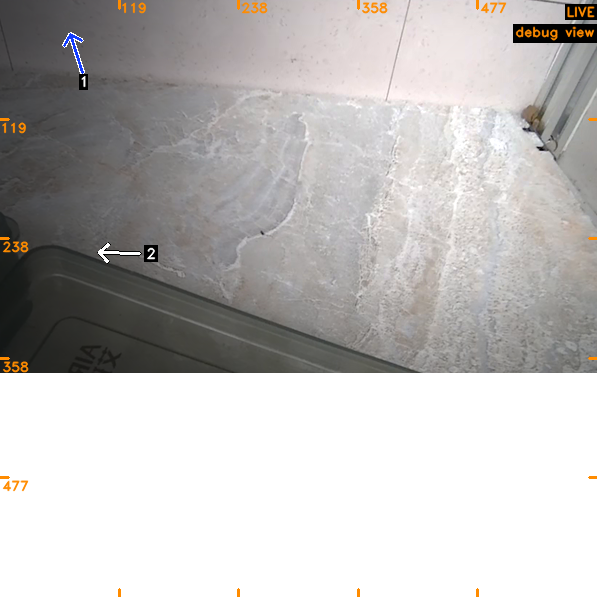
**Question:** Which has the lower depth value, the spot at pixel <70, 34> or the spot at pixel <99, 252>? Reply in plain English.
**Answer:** I'd say the spot at pixel <99, 252>.

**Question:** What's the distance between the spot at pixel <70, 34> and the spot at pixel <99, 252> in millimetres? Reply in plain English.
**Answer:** ~225 millimeters

